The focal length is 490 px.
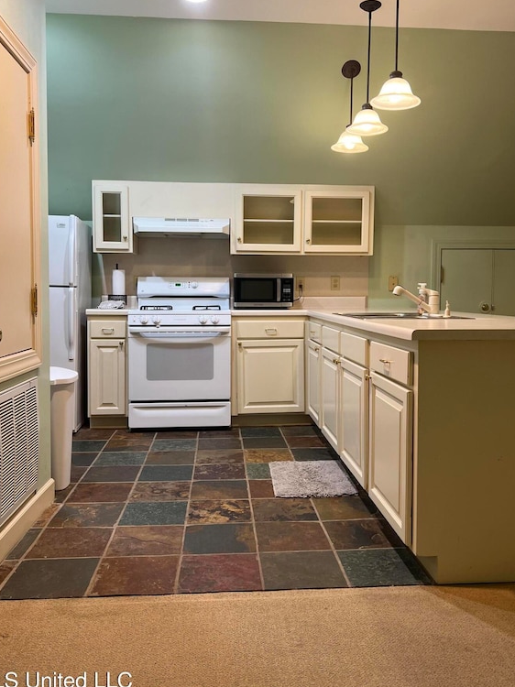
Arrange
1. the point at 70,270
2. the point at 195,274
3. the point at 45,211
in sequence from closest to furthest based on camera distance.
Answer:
the point at 45,211
the point at 70,270
the point at 195,274

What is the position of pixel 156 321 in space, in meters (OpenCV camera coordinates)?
(-0.72, -0.16, 3.46)

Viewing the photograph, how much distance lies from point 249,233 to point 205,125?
857 millimetres

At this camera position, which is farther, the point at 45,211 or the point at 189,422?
the point at 189,422

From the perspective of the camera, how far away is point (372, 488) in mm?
2070

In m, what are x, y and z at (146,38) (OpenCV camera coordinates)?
(-0.69, -1.90, 2.99)

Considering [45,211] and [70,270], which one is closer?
[45,211]

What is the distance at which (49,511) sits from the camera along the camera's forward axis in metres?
2.26

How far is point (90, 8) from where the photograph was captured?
281 cm

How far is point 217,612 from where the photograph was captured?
1.54 metres

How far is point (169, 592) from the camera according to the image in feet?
5.40

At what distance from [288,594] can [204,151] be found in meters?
3.10

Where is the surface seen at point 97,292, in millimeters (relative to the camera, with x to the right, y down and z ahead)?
(-1304, -418, 3988)

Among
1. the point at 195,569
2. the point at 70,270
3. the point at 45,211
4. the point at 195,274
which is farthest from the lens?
the point at 195,274

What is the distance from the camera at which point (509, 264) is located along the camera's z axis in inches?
166

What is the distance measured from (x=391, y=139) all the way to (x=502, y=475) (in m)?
2.81

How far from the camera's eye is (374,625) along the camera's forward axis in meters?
1.47

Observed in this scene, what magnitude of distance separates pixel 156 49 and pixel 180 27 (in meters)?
0.21

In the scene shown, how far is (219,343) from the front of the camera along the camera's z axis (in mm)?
3556

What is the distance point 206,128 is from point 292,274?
4.34 ft

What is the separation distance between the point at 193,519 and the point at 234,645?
2.68ft

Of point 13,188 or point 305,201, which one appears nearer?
point 13,188

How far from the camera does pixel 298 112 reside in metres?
3.46
